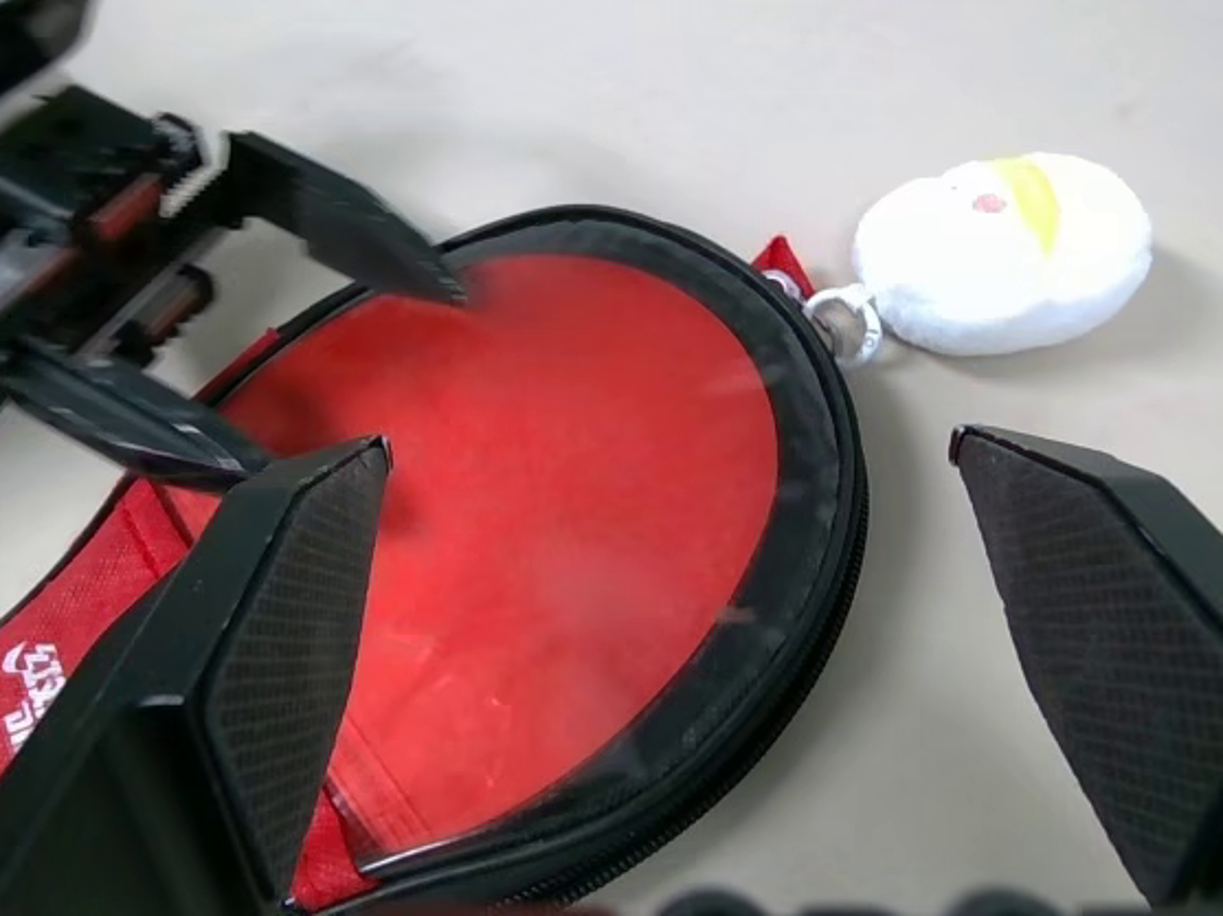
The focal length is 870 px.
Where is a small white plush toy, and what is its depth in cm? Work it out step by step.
Pixel: (1002, 255)
Edge pixels: (989, 160), (1016, 349)
Size in pixels = √((1016 - 989)² + (349 - 160)²) = 191 px
True size ≈ 5.0 cm
Distance from the camera = focal length × true size / size in pixels = 870 × 5.0 / 191 = 22.8 cm
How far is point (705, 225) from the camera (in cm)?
26.6
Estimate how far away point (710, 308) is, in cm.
23.1
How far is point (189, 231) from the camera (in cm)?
23.0
